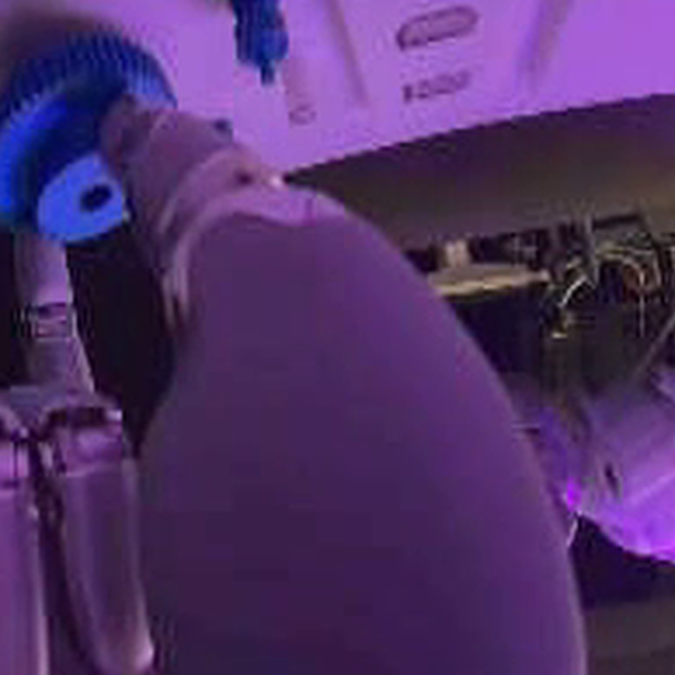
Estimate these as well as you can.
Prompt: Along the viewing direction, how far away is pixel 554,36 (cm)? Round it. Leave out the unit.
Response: 14

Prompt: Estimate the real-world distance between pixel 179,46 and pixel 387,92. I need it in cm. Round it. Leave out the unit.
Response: 8

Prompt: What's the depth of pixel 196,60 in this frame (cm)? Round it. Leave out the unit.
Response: 13

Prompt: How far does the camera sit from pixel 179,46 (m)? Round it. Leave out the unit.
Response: 0.13

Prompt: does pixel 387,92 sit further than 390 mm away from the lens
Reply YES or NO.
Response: NO.

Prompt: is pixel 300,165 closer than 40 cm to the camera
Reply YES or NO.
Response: YES.

